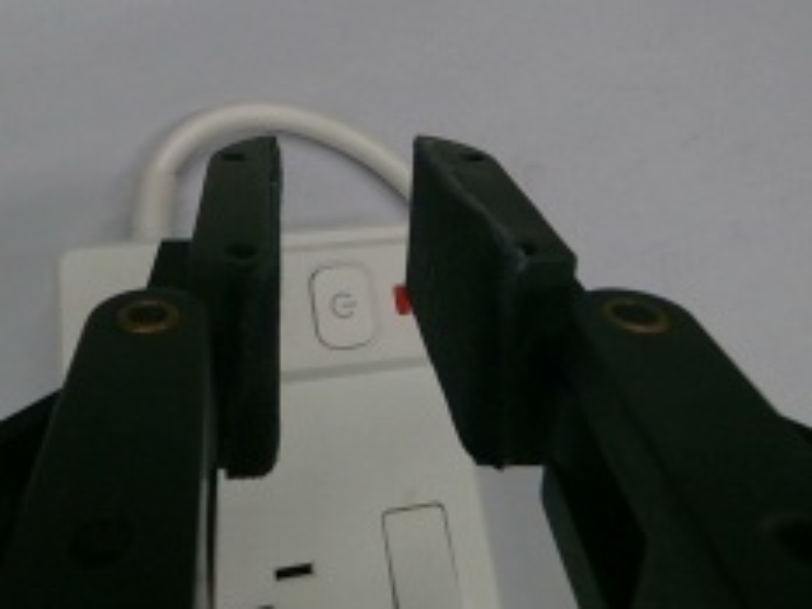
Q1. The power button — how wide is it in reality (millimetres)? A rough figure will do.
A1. 12 mm

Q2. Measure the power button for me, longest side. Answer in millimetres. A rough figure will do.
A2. 17 mm

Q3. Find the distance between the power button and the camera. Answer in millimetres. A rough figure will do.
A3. 165 mm

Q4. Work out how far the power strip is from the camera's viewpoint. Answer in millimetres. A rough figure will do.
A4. 152 mm

